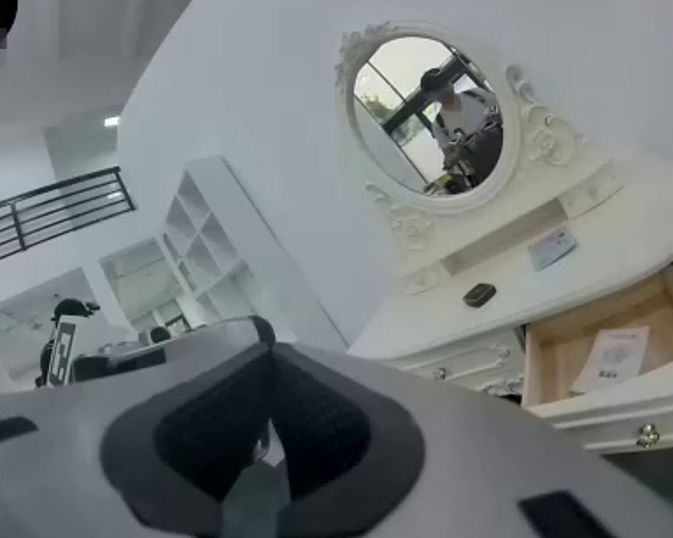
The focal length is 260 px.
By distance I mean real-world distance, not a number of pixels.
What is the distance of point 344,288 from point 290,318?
312 mm

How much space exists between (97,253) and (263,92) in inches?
107.03

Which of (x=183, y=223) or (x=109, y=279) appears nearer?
(x=183, y=223)

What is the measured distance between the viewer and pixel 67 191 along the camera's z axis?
225.3 cm

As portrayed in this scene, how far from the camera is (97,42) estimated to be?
198.6 cm

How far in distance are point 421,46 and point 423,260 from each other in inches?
27.44

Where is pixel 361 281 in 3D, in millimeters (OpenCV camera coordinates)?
(117, 58, 1260)

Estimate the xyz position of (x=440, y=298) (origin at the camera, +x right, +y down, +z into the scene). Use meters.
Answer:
(0.312, 0.094, 0.814)

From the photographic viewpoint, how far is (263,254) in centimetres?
137.9

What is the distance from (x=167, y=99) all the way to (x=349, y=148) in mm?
1542

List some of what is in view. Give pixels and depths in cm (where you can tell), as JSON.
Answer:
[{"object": "compact", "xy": [479, 295], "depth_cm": 64.3}, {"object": "open drawer", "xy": [638, 409]}]

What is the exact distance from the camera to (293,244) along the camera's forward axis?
4.539 ft

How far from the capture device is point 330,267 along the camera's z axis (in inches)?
51.90

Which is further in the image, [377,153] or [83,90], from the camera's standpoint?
[83,90]

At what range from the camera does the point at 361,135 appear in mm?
907

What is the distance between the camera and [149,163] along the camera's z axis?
6.340 ft

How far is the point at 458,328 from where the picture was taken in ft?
2.030

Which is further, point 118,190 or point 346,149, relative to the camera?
point 118,190
